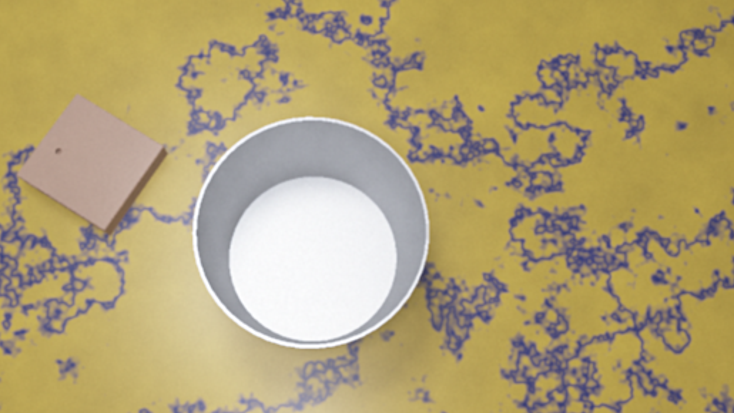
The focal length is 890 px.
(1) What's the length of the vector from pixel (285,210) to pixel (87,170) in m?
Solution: 0.150 meters
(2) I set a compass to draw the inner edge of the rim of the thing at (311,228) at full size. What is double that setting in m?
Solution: 0.147 meters
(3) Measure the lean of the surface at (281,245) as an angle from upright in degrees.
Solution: 90 degrees
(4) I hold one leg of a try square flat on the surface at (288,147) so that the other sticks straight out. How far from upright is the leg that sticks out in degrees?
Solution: 83 degrees
